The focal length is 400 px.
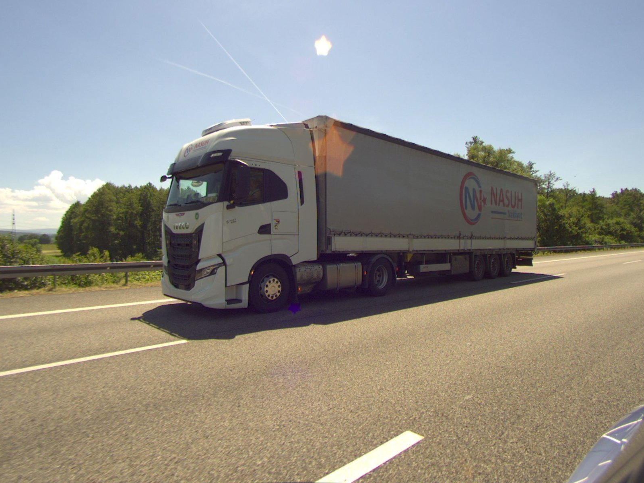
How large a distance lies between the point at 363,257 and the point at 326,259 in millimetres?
1183

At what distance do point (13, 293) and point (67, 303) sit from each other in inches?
99.6

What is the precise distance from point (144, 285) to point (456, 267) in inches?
391

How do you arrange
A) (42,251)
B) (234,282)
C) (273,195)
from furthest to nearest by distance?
(42,251)
(273,195)
(234,282)

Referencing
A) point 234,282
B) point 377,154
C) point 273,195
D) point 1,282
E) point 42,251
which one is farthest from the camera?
point 42,251

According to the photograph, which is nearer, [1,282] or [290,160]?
[290,160]

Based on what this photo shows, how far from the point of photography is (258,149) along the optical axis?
308 inches

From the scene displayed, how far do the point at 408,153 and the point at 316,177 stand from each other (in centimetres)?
366

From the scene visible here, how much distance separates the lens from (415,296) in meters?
10.3

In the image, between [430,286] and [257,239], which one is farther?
[430,286]

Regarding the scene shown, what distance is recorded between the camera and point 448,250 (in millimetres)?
13420

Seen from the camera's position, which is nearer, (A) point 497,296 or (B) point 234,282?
(B) point 234,282

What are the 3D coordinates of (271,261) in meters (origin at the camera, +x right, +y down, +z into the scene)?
(-1.03, 0.39, 7.97)

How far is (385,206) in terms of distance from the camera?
10.5 m

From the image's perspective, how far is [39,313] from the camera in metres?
7.37

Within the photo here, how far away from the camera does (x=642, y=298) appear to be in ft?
33.4

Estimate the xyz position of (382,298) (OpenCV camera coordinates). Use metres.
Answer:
(1.47, 1.34, 9.89)

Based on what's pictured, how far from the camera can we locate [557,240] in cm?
4638

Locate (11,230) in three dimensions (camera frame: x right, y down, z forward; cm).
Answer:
(-1034, -35, 1266)

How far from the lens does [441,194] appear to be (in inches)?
495

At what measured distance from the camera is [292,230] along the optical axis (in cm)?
838

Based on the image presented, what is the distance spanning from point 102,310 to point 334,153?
5.97 metres

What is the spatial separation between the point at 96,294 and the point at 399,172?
8.60 meters
